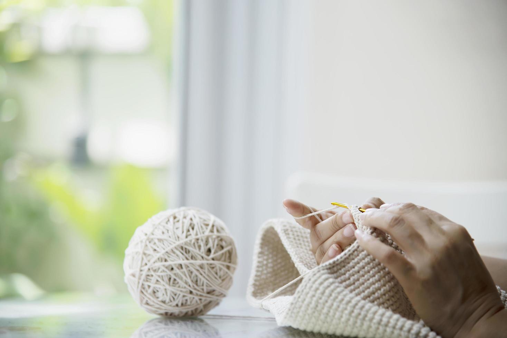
Query: Which is nearest the camera out of the gold crochet hook at (345,206) and the point at (453,264)?
Result: the point at (453,264)
Query: Determine whether the ball of yarn at (180,263) is positioned at a distance of less than 88 cm from the camera. True or false?
Result: true
Query: How far is the point at (188,226) from me, looking through this camera? No need to be exact.
Result: ~66 cm
Query: Tell me: the point at (433,259) or the point at (291,226), which is nearer the camera?
Result: the point at (433,259)
Query: How far are the ball of yarn at (180,263) and the gold crochet hook at (345,206) from each other? No need to be exact.
Result: ~18 cm
